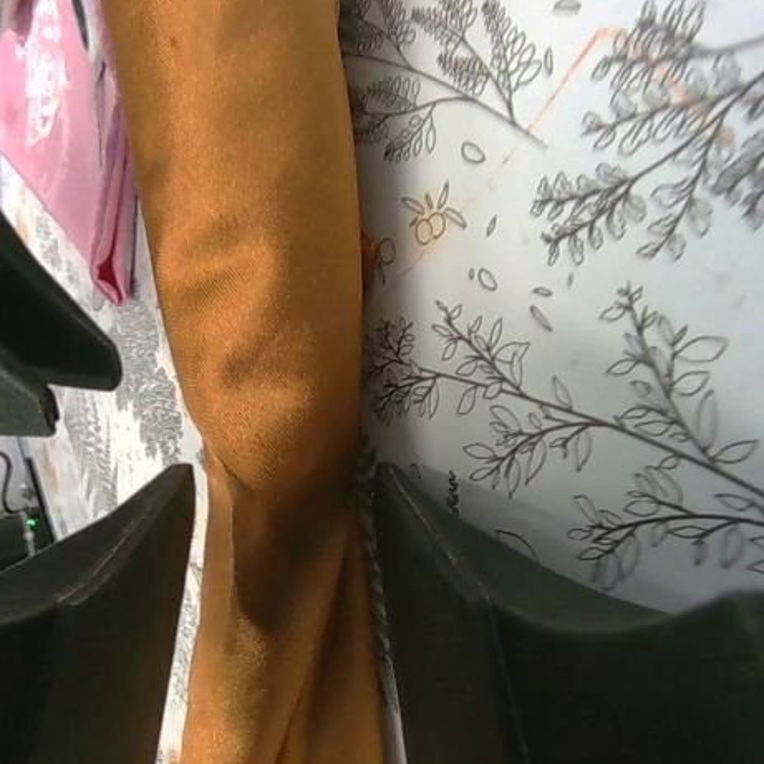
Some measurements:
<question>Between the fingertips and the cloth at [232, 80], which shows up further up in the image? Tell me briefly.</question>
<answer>The cloth at [232, 80] is further up in the image.</answer>
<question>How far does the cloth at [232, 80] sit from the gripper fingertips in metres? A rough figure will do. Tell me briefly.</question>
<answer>The cloth at [232, 80] lies roughly 0.08 m from the fingertips.</answer>
